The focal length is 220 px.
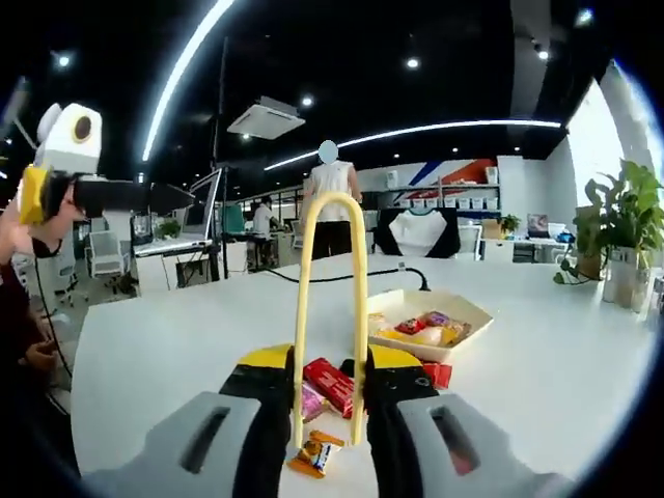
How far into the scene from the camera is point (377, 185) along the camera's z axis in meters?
5.413

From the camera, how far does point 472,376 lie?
164 millimetres

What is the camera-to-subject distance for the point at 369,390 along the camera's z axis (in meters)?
0.074

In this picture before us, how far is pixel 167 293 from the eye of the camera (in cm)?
45.1

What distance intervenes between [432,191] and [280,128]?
3.541m

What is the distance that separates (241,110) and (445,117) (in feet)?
11.275

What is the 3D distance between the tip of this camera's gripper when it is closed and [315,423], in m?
0.088

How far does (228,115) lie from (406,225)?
10.814 ft

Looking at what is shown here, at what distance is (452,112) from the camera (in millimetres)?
2798

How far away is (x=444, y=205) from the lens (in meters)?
4.253

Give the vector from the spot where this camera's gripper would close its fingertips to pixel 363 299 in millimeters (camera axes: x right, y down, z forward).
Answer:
(3, -34, -40)

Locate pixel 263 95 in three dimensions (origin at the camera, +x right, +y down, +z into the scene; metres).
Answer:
(-0.925, -2.122, 2.405)

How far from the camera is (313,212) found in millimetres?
91

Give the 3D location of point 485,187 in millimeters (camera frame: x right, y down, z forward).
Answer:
(3308, -1291, 3651)

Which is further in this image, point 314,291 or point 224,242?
point 224,242

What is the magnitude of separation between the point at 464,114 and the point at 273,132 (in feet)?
11.009

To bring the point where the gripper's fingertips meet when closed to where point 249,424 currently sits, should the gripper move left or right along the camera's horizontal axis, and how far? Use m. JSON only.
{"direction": "left", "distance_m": 0.033}

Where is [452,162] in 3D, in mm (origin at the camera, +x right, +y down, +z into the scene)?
(2918, -2025, 4283)

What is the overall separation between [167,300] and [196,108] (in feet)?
11.206

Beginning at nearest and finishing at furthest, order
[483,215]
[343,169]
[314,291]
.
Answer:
[314,291] < [343,169] < [483,215]

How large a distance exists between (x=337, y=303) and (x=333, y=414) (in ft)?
0.935

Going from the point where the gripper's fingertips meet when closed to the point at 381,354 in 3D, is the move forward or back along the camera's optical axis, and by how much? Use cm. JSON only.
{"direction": "back", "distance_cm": 3.5}

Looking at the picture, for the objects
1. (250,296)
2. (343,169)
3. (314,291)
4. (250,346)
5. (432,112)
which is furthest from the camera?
(432,112)

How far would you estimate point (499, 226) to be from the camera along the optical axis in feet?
6.740

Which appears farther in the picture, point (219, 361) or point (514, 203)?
point (514, 203)

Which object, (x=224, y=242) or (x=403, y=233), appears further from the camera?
(x=224, y=242)

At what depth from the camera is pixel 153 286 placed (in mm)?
1372
